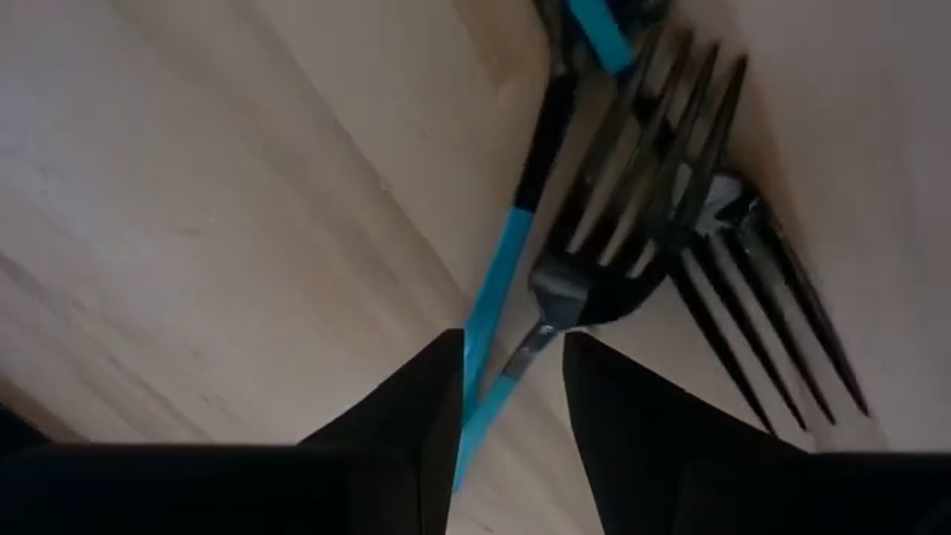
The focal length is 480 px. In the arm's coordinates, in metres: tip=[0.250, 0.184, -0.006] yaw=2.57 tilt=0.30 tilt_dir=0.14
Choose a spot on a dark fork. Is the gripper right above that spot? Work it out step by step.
Dark fork: at (586, 287)
Spot straight below the gripper: (526, 340)
Offset right in the image ~ 0.012 m
Offset up in the image ~ 0.018 m
Image right, in the arm's axes = (cos(yaw), sin(yaw)) = (cos(2.57), sin(2.57)) = (-0.841, 0.541)
Image up, in the arm's axes = (-sin(yaw), cos(yaw)) = (-0.541, -0.841)
Move = offset right * image right + offset up * image up = 0.012 * (-0.841, 0.541) + 0.018 * (-0.541, -0.841) = (-0.020, -0.009) m
New position = tip + move = (0.250, 0.184) + (-0.020, -0.009) = (0.230, 0.175) m
Distance to move = sqrt((-0.020)**2 + (-0.009)**2) = 0.022 m
Lined up (within 0.02 m)? 0.022 >= 0.02, so no
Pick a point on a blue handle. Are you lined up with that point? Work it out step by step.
Blue handle: at (477, 425)
Spot straight below the gripper: (526, 340)
Offset right in the image ~ -0.012 m
Offset up in the image ~ -0.033 m
Image right, in the arm's axes = (cos(yaw), sin(yaw)) = (cos(2.57), sin(2.57)) = (-0.841, 0.541)
Image up, in the arm's axes = (-sin(yaw), cos(yaw)) = (-0.541, -0.841)
Move = offset right * image right + offset up * image up = -0.012 * (-0.841, 0.541) + (-0.033) * (-0.541, -0.841) = (0.028, 0.021) m
New position = tip + move = (0.250, 0.184) + (0.028, 0.021) = (0.278, 0.205) m
Distance to move = sqrt(0.028**2 + 0.021**2) = 0.035 m
Lined up (within 0.02 m)? 0.035 >= 0.02, so no
